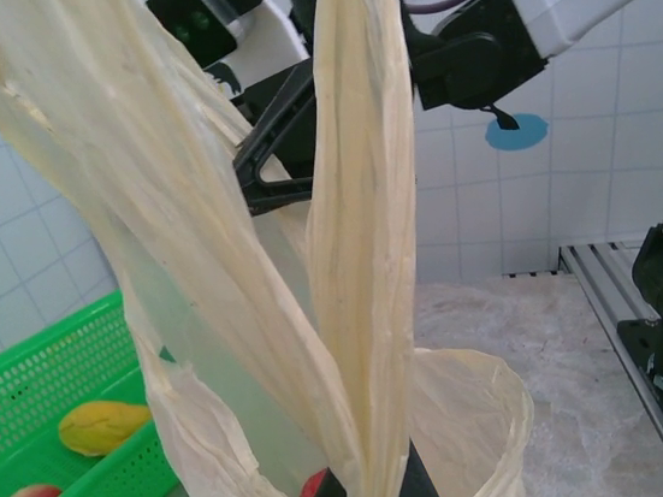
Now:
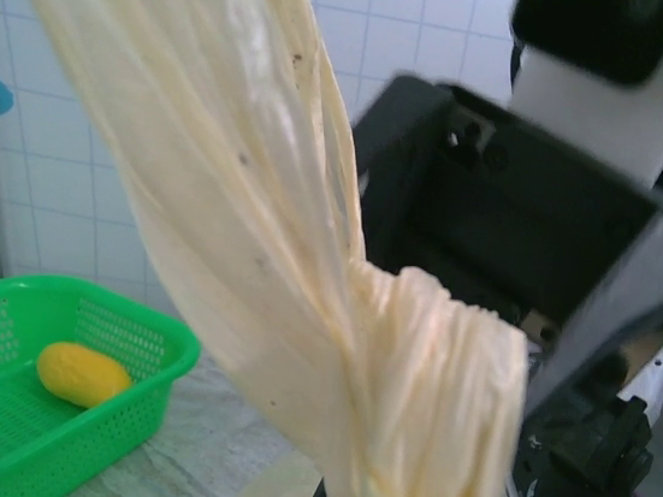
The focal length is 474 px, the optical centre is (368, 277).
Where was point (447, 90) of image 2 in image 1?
moved
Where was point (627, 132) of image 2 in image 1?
out of view
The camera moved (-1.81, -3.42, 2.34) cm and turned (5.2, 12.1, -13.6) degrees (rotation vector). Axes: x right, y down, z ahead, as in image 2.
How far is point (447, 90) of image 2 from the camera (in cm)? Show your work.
In image 1: it moved, so can't triangulate
Depth by eye ≈ 13.6 cm
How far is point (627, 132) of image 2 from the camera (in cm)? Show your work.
In image 1: out of view, so can't triangulate
Depth by eye ≈ 12.8 cm
